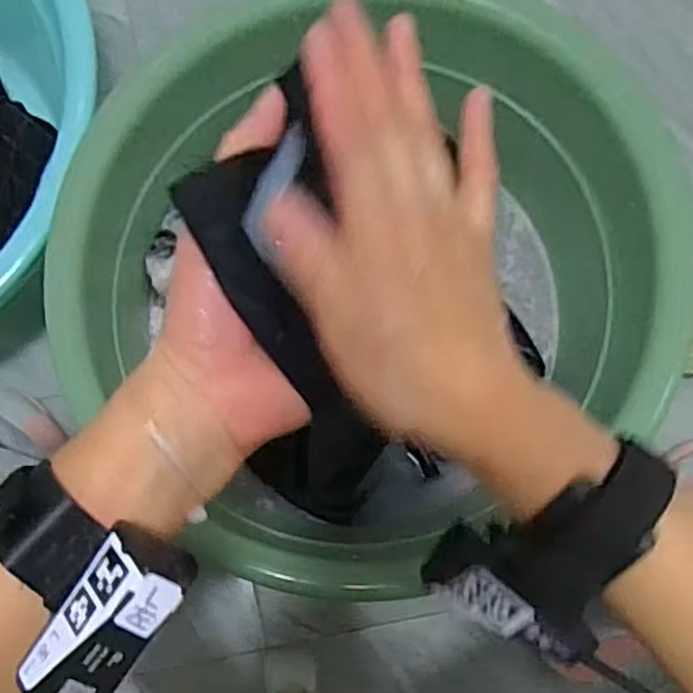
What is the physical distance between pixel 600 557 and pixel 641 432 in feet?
1.031

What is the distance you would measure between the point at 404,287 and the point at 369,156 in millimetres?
50

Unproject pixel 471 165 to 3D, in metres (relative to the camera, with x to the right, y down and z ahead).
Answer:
(0.047, -0.067, 0.328)

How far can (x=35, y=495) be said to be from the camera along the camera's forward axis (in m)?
0.240

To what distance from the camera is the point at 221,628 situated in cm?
69.9

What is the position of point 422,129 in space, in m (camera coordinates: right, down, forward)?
(0.026, -0.077, 0.312)

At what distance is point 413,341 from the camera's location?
27.2 centimetres

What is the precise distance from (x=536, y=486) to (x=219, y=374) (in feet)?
0.396

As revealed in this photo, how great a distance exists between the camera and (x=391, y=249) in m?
0.279

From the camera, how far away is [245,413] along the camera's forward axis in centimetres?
27.3

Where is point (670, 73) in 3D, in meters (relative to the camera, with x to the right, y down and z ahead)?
(0.313, -0.253, 0.868)

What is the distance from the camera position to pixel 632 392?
587 mm

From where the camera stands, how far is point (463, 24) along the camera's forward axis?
0.669 m

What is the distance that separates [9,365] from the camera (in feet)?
2.469

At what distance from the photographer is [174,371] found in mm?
265
